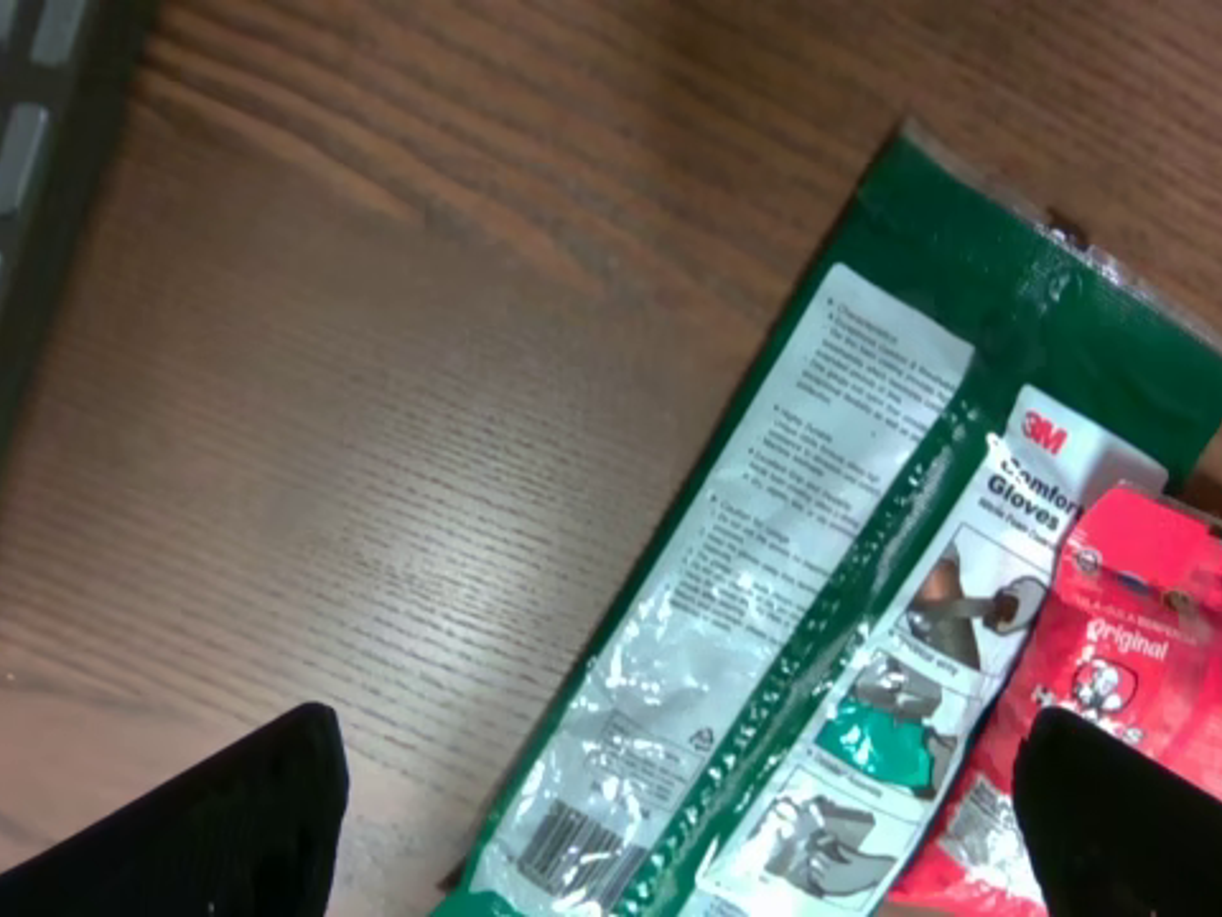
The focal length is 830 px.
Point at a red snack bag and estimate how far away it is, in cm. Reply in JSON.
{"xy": [1205, 645], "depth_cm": 25.0}
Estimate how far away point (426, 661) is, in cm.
27.5
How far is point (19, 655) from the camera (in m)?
0.270
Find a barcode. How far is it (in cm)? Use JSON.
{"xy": [576, 862], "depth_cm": 27.9}
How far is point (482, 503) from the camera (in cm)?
26.4
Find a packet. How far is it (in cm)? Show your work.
Location: (978, 383)
Edge pixels: (668, 517), (976, 717)
Span in pixels = √((976 - 668)² + (717 - 517)²) = 367 px
Actual span ≈ 11.9 cm
Distance from the camera = focal length × actual span / span in pixels = 830 × 11.9 / 367 = 26.9 cm
